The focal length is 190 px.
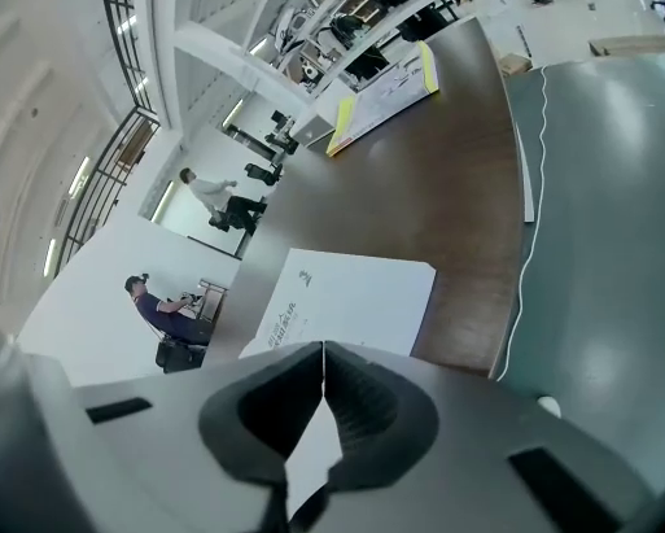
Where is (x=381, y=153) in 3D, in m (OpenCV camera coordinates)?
(0.075, -0.166, 0.259)

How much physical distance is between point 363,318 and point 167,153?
468.5cm

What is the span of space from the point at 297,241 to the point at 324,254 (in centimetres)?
11.5

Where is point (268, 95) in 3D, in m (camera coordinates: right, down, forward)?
(-0.693, -1.886, 1.637)

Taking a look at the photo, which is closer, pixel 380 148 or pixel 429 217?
pixel 429 217

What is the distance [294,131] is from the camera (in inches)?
23.51

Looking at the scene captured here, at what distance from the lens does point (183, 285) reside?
6.824 feet

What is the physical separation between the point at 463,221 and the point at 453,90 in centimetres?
21.0

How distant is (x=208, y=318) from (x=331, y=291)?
2.610m

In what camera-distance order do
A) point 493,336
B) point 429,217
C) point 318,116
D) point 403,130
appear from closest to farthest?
point 493,336 < point 429,217 < point 403,130 < point 318,116

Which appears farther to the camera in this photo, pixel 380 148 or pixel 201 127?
pixel 201 127

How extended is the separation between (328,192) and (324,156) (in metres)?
0.171

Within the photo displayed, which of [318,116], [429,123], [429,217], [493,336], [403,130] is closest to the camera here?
[493,336]

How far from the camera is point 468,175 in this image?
145 millimetres

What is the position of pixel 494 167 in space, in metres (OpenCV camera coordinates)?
(0.138, -0.079, 0.126)

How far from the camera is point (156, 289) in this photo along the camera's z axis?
1.889m

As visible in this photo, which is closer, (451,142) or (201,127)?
(451,142)

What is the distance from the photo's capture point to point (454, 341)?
120 millimetres

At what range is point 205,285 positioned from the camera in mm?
2192

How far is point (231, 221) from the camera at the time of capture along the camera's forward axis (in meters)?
4.164

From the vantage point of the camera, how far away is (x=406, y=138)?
0.745 ft

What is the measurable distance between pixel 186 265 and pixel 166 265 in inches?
9.68

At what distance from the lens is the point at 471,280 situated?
124 mm
